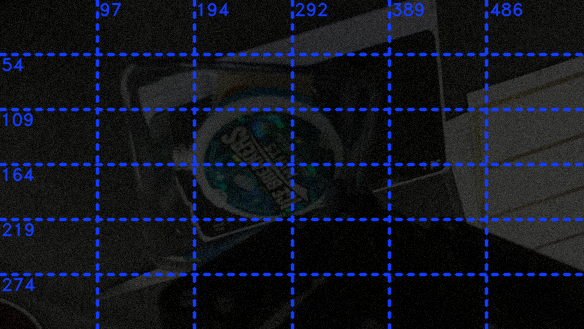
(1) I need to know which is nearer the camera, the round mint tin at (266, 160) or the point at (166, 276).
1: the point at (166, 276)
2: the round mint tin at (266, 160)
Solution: 2
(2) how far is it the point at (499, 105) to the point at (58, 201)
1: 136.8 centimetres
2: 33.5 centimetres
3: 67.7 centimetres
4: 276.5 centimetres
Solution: 2
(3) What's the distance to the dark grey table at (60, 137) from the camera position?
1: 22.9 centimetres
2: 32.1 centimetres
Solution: 1
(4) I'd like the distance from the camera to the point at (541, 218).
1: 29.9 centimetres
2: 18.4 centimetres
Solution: 1
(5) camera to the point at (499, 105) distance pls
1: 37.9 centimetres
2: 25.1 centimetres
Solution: 2
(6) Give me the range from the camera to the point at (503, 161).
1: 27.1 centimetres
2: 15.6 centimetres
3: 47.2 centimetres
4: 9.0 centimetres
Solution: 1
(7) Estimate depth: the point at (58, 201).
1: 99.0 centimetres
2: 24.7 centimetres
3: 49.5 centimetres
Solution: 2
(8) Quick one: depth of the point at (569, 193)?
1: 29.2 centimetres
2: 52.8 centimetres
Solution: 1
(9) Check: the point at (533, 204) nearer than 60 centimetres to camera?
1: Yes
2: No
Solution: 1
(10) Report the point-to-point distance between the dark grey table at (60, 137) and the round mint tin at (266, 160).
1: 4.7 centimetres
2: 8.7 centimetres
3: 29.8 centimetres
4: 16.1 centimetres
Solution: 4
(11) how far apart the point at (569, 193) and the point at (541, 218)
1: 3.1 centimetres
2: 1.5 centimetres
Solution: 1
